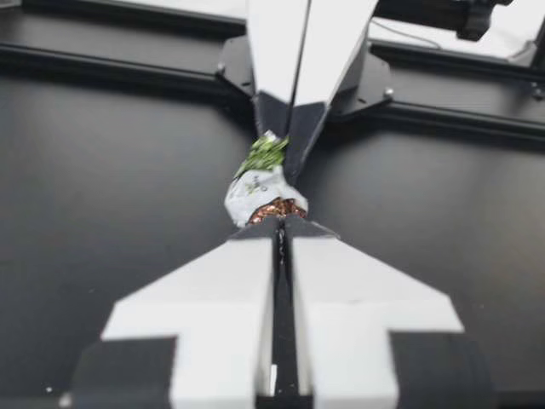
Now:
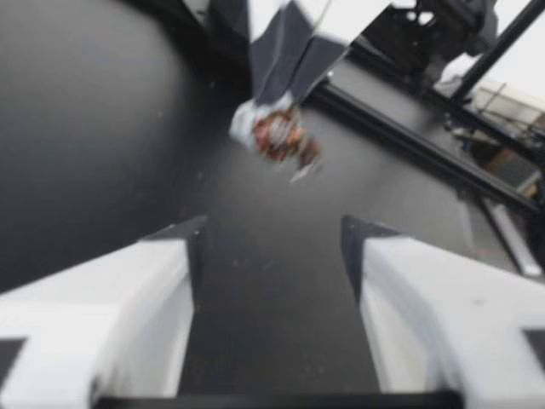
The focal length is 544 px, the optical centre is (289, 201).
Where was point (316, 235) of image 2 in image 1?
[425, 259]
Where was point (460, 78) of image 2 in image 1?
[533, 43]
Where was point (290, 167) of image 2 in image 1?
[378, 198]
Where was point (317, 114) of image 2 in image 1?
[390, 135]
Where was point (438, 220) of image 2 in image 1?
out of view
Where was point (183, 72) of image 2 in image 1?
[246, 144]
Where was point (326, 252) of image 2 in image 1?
[442, 273]
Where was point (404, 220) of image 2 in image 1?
[519, 211]
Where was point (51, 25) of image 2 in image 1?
[117, 147]
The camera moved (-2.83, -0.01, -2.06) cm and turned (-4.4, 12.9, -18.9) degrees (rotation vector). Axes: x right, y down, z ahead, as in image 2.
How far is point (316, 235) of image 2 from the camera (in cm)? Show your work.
In image 1: (425, 259)
Lens distortion: small
Corrected for the turn = (425, 259) rotated by (4.4, -12.9, 18.9) degrees = (283, 236)
Disparity in x = 283 - 316 = -33 px
Pixels from centre = 283 - 289 = -6 px
Depth = (focal length * move right - pixels from centre * move ahead) / disparity = (544 * (-2.83) - (-6) * (-2.06)) / (-33) = (-1539.52 - 12.36) / (-33) = -1551.88 / (-33) = 47.0 cm
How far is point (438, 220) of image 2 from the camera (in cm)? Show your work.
In image 1: out of view, so can't triangulate
Estimated depth ≈ 59.5 cm
